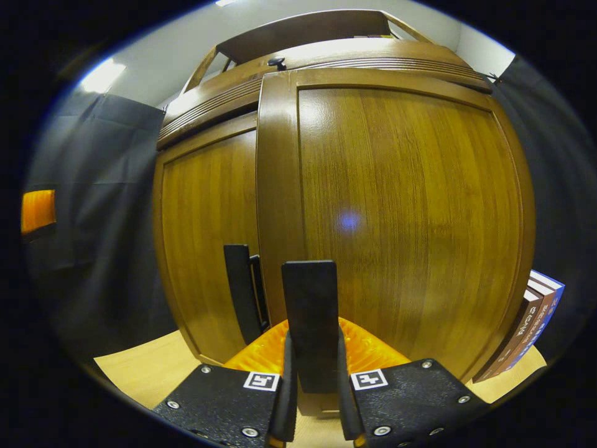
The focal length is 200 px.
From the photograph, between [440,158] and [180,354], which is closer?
[440,158]

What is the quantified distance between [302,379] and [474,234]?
8.09 inches

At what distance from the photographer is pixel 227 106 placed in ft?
0.748

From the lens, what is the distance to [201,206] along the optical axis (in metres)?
0.256

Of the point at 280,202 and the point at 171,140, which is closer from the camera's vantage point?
the point at 280,202

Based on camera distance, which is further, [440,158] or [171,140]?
[171,140]

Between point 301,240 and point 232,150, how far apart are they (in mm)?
165

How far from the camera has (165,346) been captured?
45.6cm

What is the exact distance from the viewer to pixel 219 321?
26.3cm

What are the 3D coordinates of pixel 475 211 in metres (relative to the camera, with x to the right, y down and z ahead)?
(0.170, -0.016, 0.135)

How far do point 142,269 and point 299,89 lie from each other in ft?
3.291

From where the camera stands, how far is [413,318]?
0.501 feet

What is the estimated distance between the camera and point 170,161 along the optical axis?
11.06 inches

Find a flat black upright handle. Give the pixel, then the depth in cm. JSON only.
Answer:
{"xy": [310, 312], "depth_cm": 10.7}

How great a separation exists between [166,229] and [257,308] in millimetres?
226

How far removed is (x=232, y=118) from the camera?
0.237 meters

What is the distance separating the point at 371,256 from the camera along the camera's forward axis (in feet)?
0.536

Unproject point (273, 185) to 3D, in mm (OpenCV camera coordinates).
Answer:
(-22, -39, 173)
